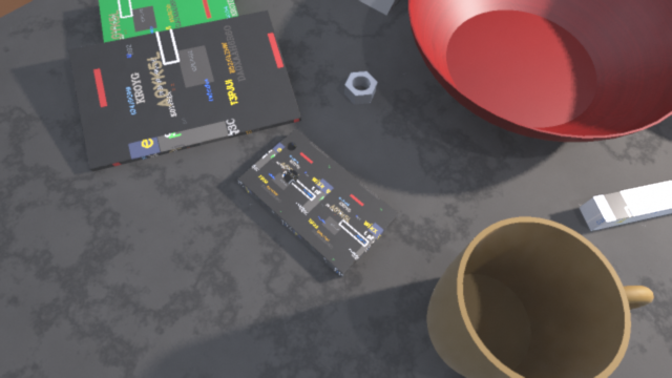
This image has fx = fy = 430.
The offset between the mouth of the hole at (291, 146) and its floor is 0.5 cm.
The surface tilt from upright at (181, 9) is 90°.
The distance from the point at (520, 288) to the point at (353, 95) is 20.9 cm.
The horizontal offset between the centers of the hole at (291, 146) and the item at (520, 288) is 20.0 cm.
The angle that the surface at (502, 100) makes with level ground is 0°.
